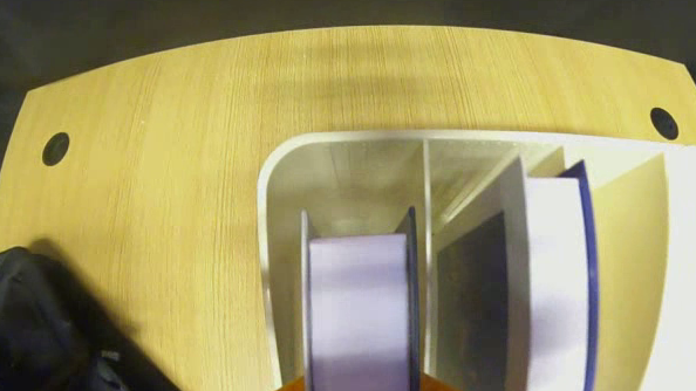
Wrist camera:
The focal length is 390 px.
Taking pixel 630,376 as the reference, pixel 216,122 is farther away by 0.220 m.
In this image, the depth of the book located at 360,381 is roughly 0.108 m.
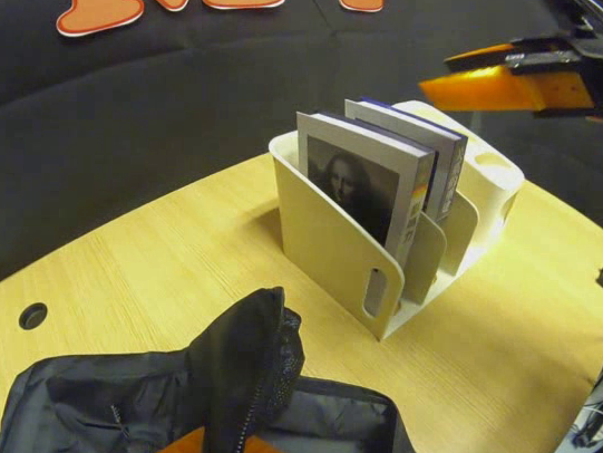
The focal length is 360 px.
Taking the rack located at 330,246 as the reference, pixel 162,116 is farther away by 0.126 m.
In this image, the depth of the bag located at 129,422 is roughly 0.270 m.
